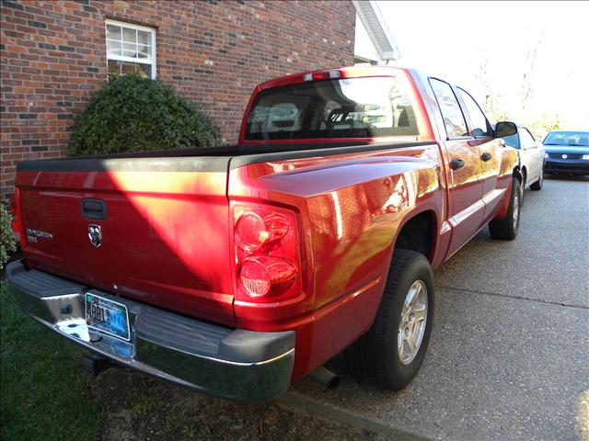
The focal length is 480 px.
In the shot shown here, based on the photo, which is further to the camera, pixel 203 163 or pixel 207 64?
pixel 207 64

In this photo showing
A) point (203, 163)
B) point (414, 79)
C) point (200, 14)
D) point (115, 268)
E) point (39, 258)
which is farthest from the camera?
point (200, 14)

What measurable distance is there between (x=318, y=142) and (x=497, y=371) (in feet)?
6.88

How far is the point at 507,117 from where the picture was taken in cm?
1798

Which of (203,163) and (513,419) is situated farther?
(513,419)

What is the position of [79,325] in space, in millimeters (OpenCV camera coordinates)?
(-1068, 524, 2402)

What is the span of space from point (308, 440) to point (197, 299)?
1024 millimetres

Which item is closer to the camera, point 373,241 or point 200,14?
point 373,241

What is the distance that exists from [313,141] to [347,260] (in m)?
2.02

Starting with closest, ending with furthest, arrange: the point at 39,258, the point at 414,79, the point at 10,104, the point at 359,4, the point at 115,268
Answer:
1. the point at 115,268
2. the point at 39,258
3. the point at 414,79
4. the point at 10,104
5. the point at 359,4

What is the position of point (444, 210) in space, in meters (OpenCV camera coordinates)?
(1.04, -0.07, 3.34)

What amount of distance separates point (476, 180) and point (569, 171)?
9.83 m

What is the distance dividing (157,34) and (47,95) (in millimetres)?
2068

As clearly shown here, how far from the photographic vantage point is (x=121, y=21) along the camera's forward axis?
6980 mm

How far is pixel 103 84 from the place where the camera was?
6512mm

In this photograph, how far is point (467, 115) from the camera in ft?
14.3

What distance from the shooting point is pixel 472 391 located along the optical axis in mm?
2738

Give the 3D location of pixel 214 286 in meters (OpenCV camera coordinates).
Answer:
(-0.32, 0.26, 1.93)

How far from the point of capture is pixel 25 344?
3.52m

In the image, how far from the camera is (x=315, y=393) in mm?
2781

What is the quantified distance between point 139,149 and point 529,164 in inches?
269

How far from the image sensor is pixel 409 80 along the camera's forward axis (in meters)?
3.40

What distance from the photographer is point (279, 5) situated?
9508 millimetres
